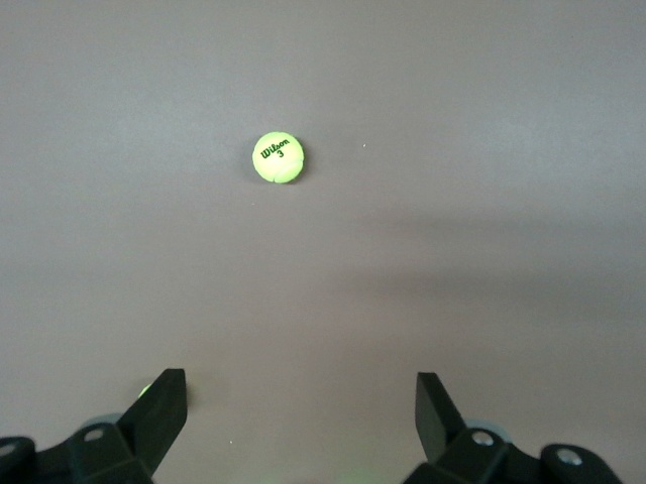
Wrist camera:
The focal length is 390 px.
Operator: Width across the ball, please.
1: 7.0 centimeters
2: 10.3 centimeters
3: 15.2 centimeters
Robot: 1
